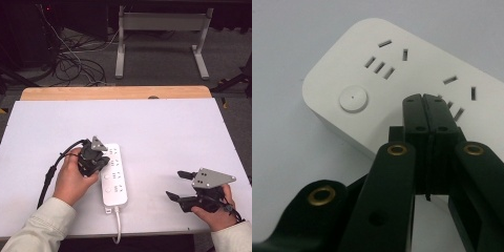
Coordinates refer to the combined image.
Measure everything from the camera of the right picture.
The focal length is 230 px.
Hey, how wide's the round button located at (354, 100), in millimeters?
15 mm.

